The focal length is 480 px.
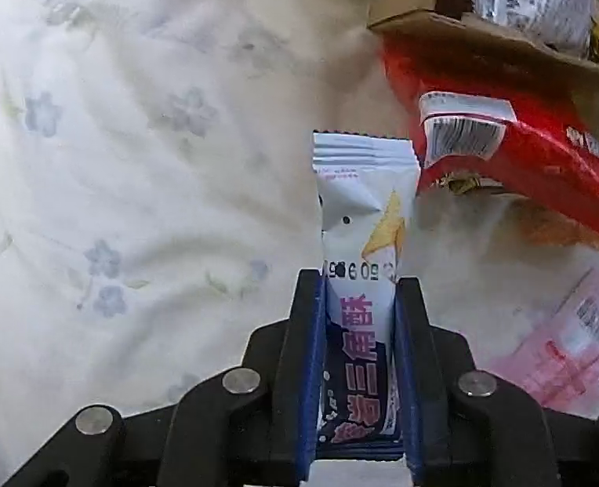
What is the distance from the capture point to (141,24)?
20.7 centimetres

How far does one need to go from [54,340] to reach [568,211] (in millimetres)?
223

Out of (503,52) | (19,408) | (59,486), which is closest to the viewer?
(59,486)

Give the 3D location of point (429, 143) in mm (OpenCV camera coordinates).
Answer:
(44, -34, 157)

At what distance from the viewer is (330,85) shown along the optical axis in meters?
0.21

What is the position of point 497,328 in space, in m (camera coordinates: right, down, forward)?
(0.093, 0.043, 0.215)

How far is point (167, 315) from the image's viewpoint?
202 millimetres

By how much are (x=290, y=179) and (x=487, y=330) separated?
0.12 meters

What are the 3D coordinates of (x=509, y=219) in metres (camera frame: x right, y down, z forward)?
(0.102, -0.010, 0.221)

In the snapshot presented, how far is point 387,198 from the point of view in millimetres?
115

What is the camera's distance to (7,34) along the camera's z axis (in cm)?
20.6

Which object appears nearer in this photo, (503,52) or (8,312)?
(503,52)

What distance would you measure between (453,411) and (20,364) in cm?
19.2

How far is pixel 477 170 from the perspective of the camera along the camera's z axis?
17.0 cm

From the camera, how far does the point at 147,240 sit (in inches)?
8.00

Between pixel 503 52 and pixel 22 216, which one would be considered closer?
pixel 503 52

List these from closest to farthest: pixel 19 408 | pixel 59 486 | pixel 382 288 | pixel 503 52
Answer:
pixel 59 486 → pixel 382 288 → pixel 503 52 → pixel 19 408

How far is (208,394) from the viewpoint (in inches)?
3.14

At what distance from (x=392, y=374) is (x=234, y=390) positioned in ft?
0.14

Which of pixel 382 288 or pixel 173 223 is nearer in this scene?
pixel 382 288

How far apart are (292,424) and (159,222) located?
0.15 meters

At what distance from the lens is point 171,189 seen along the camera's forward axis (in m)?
0.20

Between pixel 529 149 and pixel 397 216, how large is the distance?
0.08 m
